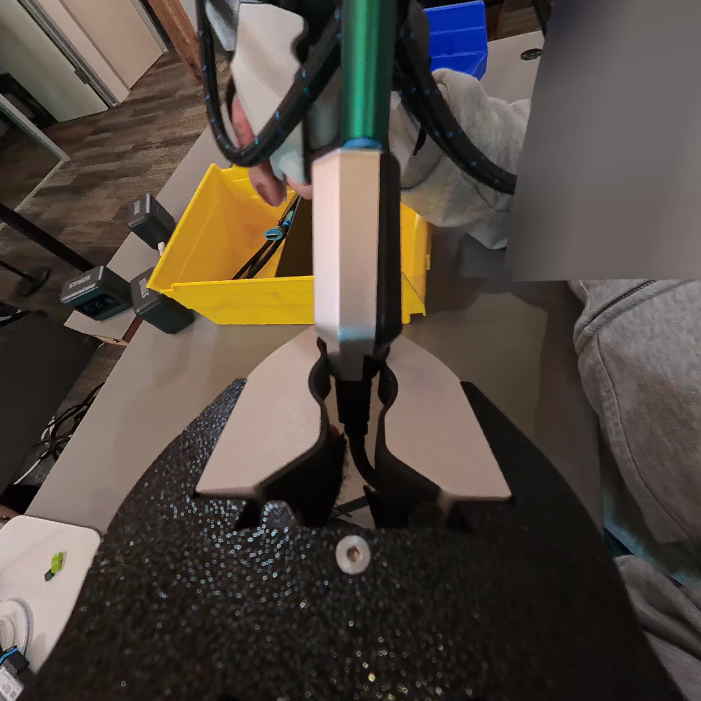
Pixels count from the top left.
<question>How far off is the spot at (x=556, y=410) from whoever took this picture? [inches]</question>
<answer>About 10.1 in.</answer>
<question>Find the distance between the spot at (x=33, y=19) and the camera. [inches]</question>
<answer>Roughly 108.5 in.</answer>
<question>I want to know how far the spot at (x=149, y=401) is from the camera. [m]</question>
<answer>The camera is 0.382 m from the spot at (x=149, y=401).</answer>
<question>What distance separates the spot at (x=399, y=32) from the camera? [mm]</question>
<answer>I'd say 84 mm.</answer>
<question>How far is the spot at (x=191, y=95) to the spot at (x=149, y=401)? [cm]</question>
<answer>380.5 cm</answer>
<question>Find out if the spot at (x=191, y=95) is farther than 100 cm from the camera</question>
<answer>yes</answer>
